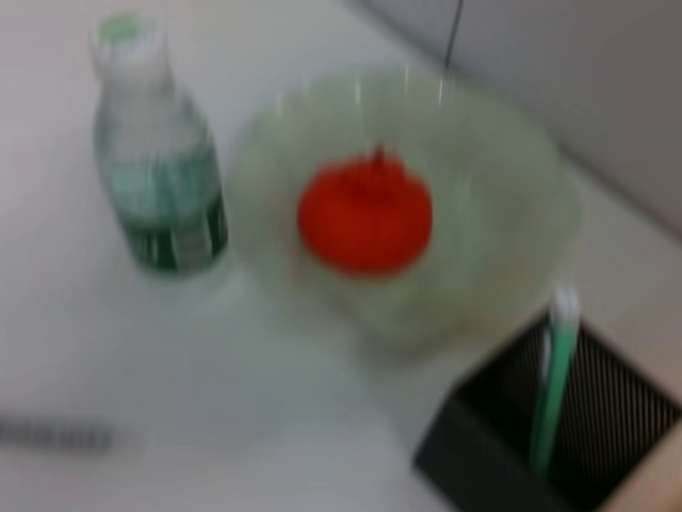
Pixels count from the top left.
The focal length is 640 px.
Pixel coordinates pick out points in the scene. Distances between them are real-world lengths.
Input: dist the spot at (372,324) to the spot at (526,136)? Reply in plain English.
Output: Around 165 millimeters, point to point.
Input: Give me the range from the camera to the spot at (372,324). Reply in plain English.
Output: Maybe 394 millimeters.
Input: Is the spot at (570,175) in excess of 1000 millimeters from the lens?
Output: no
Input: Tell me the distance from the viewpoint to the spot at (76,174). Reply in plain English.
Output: Around 455 millimeters.
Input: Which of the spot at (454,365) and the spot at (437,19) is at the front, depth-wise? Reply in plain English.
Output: The spot at (454,365) sits closer.
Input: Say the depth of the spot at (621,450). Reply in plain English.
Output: Maybe 286 millimeters.
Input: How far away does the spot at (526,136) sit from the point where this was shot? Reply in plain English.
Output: I'd say 432 millimeters.
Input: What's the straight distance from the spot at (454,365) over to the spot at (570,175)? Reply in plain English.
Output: Somewhere around 191 millimeters.
